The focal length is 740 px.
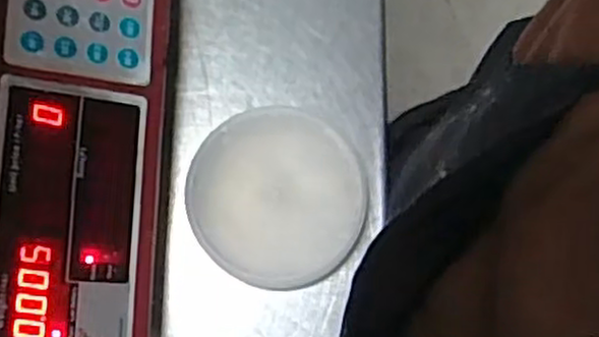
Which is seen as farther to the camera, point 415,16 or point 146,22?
point 415,16

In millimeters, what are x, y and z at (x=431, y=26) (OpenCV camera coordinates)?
(257, -275, 1468)

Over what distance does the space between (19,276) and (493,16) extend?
1251 millimetres

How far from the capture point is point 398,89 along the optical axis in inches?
59.23

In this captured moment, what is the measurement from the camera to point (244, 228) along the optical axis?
16.83 inches

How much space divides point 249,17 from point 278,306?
18.0cm

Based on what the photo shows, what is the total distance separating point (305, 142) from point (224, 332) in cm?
12.2

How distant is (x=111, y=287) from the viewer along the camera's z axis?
1.287ft

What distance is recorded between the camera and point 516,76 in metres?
0.30

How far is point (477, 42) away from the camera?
1.48 m

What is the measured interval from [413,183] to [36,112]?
20.0 centimetres

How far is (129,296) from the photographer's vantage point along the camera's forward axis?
39.7cm

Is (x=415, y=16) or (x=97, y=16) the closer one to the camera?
(x=97, y=16)

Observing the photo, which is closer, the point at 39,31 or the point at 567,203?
the point at 567,203

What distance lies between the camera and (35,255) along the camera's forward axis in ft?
1.24

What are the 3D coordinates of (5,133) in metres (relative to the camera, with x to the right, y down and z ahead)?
(-0.152, -0.018, 0.380)

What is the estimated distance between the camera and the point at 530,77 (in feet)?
0.94

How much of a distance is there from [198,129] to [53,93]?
0.300 feet

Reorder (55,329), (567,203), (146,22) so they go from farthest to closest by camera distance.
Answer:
1. (146,22)
2. (55,329)
3. (567,203)

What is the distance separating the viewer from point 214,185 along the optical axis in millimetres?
431

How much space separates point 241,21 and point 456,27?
1071mm

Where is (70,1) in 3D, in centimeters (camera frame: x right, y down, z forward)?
(-12.5, -9.1, 40.7)

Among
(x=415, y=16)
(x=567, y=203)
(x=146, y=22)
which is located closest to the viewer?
(x=567, y=203)
